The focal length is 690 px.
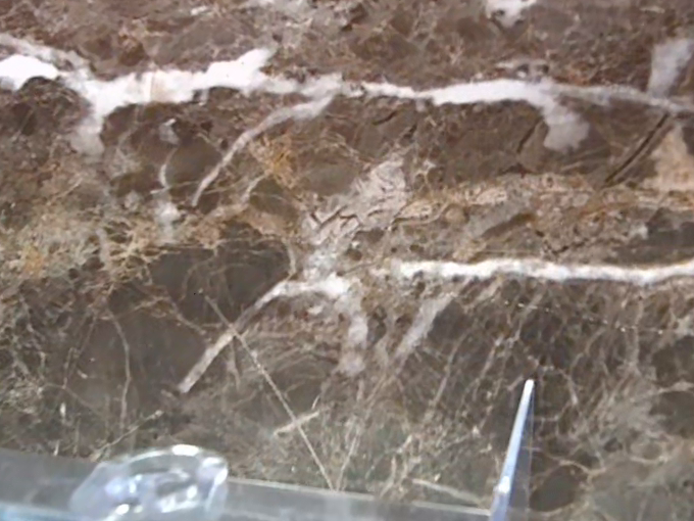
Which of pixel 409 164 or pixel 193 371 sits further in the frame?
pixel 193 371

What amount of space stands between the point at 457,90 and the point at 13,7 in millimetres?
137

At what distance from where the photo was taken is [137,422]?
206 mm

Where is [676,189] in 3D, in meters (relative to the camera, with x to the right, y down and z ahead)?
(0.080, -0.016, 0.156)

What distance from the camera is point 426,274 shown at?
17.8 cm

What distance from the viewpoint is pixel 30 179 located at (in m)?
0.214

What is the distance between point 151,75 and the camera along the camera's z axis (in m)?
0.200

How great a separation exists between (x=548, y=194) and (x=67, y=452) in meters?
0.151

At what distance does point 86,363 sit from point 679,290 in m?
0.162

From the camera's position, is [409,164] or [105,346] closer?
[409,164]

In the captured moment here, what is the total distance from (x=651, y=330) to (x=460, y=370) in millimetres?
48

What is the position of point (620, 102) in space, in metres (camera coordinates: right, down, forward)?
(0.068, -0.036, 0.159)

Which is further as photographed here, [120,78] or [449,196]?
[120,78]

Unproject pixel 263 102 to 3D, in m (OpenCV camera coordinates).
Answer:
(-0.022, -0.041, 0.190)

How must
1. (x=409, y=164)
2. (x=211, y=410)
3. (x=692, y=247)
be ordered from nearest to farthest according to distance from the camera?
(x=692, y=247) < (x=409, y=164) < (x=211, y=410)

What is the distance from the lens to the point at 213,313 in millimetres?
197

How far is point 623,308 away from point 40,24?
0.594 feet

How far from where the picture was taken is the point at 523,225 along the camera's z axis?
16.9 cm

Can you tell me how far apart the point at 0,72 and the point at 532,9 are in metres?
0.157

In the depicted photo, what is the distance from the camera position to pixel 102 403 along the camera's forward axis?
0.209 meters

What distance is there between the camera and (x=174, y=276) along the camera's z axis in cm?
20.1

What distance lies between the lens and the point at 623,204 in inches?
6.32

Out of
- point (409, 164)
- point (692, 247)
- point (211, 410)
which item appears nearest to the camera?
point (692, 247)
